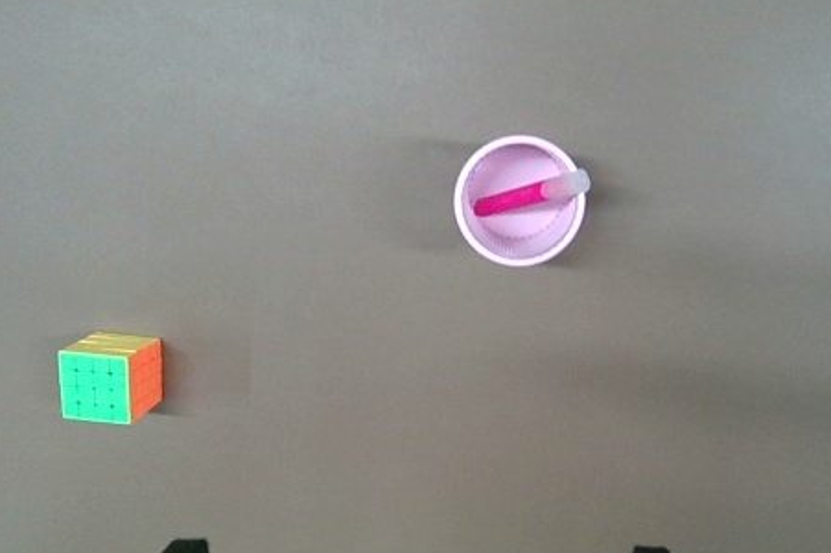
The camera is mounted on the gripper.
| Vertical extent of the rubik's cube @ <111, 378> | 5.9 cm |
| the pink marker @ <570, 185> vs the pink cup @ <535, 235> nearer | the pink marker |
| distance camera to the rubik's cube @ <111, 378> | 58.8 cm |
